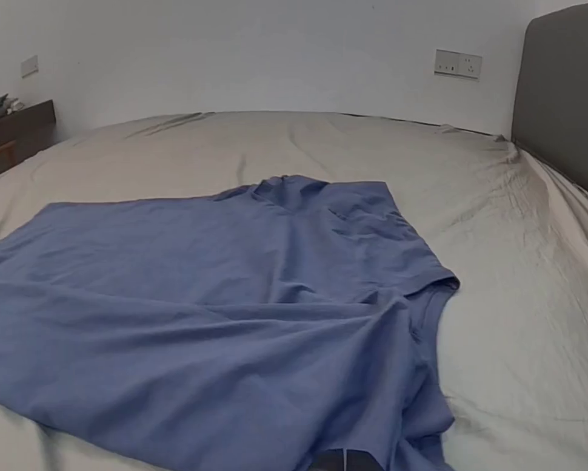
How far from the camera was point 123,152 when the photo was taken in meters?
0.951

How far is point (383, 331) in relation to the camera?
235 mm

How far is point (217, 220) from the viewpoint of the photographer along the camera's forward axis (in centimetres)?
45.1

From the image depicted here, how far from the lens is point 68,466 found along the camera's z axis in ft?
0.532

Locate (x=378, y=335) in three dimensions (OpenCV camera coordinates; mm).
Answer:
(60, 71, 232)

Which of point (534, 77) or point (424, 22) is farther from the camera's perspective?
point (424, 22)

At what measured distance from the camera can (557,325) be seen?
24.2cm

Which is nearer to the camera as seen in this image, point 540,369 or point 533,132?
point 540,369

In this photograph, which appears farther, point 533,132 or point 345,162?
point 533,132

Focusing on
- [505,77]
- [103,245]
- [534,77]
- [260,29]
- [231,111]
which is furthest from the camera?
[231,111]

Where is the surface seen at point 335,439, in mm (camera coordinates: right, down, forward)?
(22, 117, 174)

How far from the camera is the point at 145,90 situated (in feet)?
4.825

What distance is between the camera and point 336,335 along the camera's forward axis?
0.238 metres

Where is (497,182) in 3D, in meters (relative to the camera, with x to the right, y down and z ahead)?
(0.394, -0.120, 0.602)

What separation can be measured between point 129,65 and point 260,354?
1682 mm

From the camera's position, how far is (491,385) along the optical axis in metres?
0.196

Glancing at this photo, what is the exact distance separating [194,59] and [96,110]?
2.047ft

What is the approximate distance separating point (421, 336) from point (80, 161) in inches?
42.22

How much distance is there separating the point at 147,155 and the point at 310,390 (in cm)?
81.7

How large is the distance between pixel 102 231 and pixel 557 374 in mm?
559

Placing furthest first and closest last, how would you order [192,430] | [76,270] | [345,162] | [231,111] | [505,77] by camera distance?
[231,111]
[505,77]
[345,162]
[76,270]
[192,430]

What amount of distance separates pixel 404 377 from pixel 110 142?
129.0cm

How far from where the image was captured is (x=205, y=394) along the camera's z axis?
0.672ft
